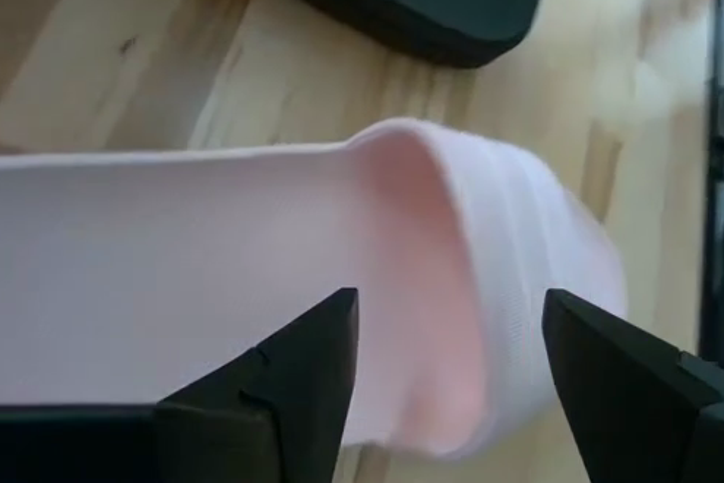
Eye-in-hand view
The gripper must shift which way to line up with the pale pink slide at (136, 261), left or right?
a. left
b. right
a. left
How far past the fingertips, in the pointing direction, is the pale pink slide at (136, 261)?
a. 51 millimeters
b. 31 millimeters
b. 31 millimeters
